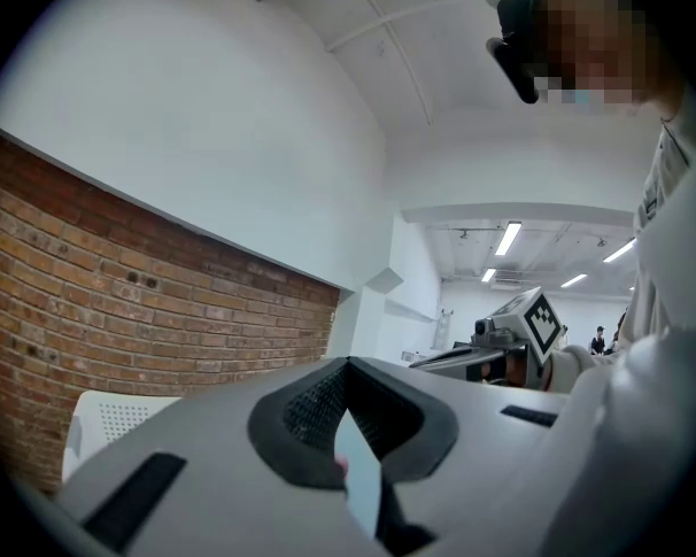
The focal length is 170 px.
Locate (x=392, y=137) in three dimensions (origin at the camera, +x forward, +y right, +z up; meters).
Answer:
(1.561, 0.492, 1.563)

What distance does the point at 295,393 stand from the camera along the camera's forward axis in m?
0.063

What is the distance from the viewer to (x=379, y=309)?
1.425 meters

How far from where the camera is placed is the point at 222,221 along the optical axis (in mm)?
494

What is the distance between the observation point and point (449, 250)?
397.3 cm

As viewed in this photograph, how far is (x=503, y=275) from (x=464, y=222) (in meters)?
3.305

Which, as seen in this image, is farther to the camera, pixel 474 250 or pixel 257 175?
pixel 474 250

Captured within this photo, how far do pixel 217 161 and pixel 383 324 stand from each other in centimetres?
219.3

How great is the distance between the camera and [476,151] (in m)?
1.043

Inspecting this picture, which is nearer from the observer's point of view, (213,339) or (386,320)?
(213,339)

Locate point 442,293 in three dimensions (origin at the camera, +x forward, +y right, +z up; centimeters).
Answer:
(534.2, 314.6, -50.9)

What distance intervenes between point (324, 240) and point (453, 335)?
5.585 metres

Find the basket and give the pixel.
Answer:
(110,418)

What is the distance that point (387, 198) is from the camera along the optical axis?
4.647ft

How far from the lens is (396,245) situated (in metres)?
1.249

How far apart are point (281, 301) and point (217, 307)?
32.9 centimetres

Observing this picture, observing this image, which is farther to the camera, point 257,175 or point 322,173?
point 322,173

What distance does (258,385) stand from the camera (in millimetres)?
66
